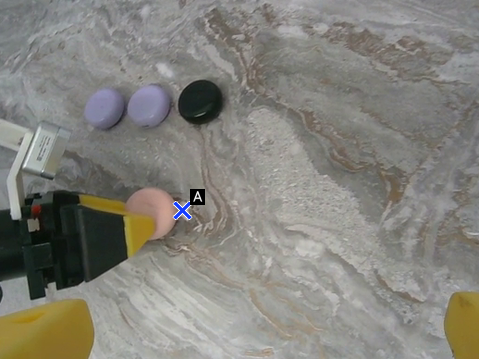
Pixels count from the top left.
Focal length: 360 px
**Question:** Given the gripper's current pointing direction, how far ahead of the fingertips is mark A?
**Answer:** 23.9 centimeters

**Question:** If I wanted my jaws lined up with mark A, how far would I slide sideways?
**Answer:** Left by 8.1 centimeters

